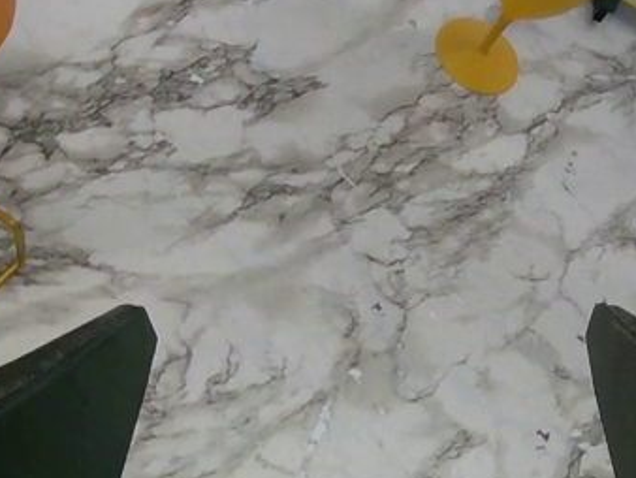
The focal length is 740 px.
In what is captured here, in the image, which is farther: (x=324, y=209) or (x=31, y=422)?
(x=324, y=209)

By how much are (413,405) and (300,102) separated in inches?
8.77

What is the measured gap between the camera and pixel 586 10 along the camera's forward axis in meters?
0.653

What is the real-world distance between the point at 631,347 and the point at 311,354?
0.344 m

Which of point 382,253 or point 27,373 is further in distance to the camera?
point 382,253

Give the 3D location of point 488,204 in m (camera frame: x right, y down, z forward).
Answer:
(0.126, -0.026, 0.534)

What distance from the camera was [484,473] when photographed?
45.1 centimetres

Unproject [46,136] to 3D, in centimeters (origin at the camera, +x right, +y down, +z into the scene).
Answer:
(-16.3, -6.2, 46.4)

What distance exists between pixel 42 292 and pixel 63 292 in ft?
0.035

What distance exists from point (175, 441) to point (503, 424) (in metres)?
0.204

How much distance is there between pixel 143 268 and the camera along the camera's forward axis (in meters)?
0.447

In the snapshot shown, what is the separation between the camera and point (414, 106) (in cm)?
55.2

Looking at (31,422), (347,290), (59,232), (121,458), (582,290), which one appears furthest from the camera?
(582,290)

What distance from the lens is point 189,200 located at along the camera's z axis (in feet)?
1.550

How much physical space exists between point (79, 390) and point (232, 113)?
15.79 inches

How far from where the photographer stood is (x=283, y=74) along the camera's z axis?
0.530 m

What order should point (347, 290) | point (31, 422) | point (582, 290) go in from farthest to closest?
1. point (582, 290)
2. point (347, 290)
3. point (31, 422)

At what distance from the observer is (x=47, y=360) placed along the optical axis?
4.55 inches

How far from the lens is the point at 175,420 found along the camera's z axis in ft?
1.371

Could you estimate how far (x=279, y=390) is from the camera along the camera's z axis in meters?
0.439

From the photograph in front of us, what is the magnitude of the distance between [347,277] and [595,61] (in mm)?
327

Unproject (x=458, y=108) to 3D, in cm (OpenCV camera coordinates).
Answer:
(10.9, -10.1, 56.3)

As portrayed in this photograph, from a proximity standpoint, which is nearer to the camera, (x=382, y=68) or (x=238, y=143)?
(x=238, y=143)
